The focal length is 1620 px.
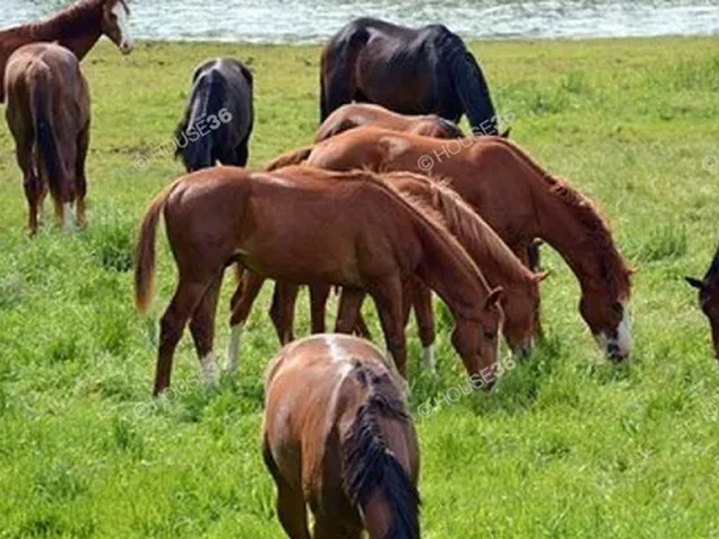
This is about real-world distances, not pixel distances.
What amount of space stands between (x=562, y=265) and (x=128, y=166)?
5826 mm

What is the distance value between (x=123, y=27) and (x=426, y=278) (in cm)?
874

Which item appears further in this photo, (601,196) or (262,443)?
(601,196)

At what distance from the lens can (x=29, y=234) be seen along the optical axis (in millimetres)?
13424

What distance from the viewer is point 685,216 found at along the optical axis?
13516mm

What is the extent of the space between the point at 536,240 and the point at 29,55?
545 centimetres

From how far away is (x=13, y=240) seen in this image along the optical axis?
13005 mm

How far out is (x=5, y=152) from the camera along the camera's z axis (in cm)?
1765

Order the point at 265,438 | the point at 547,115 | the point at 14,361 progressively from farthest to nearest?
the point at 547,115 → the point at 14,361 → the point at 265,438

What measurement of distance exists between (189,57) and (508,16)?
6.94m

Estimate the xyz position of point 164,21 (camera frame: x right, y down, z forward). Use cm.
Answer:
(-323, -412, 2688)

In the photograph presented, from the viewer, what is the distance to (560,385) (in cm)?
953

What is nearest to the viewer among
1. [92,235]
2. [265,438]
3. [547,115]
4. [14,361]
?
[265,438]

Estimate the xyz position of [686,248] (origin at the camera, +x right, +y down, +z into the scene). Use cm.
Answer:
(252, -16, 1239)

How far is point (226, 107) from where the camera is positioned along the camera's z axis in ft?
45.6

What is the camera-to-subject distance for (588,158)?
15.9 m

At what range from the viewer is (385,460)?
5732mm

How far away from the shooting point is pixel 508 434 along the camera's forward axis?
8.74 metres

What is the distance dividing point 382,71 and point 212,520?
28.2 feet

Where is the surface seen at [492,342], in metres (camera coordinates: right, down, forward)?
(0.77, 0.42, 9.37)

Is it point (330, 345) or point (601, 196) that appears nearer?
point (330, 345)

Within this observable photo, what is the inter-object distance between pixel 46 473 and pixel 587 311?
155 inches
